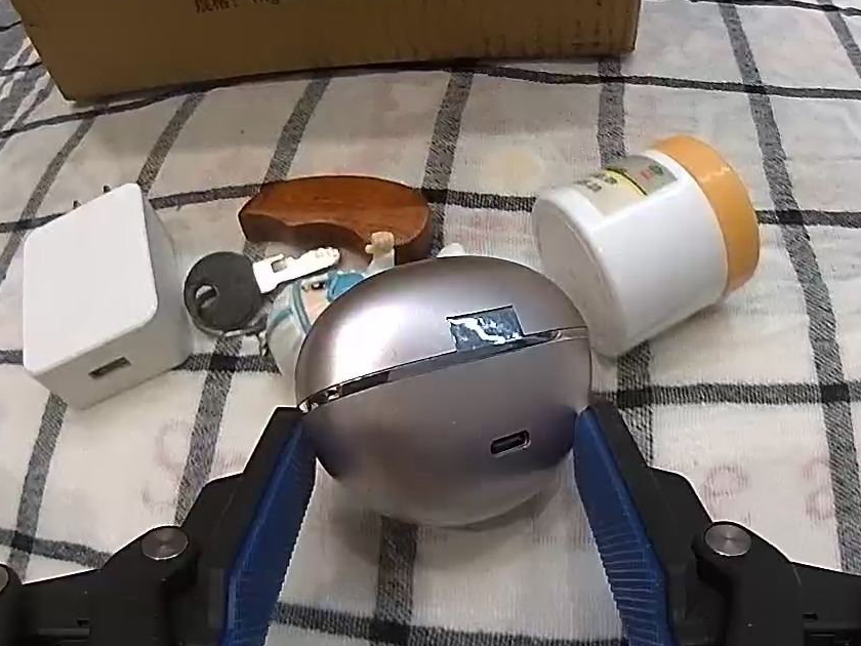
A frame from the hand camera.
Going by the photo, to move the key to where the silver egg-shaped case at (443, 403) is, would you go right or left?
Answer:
Right
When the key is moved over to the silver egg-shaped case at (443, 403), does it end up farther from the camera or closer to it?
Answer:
Closer
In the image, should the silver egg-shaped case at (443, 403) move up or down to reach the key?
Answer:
Up
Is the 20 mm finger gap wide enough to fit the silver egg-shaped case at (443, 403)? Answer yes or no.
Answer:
No
